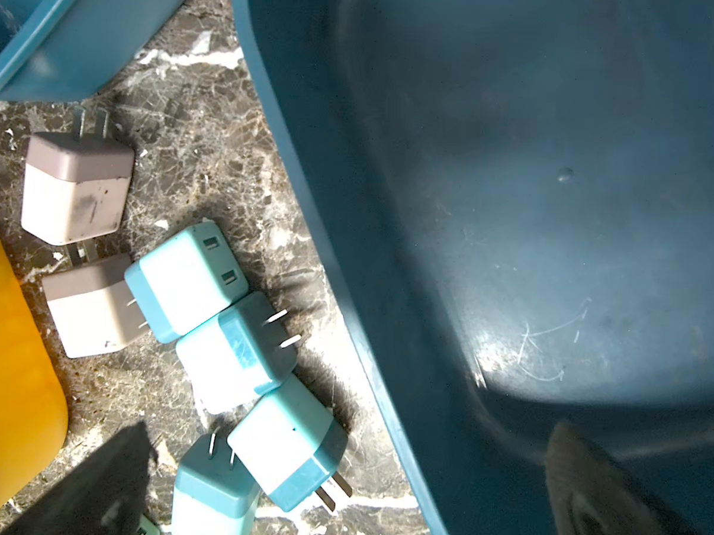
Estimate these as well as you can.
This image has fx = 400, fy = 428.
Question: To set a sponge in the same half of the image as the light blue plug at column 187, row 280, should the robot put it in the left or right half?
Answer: left

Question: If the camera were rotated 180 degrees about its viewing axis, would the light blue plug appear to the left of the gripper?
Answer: no

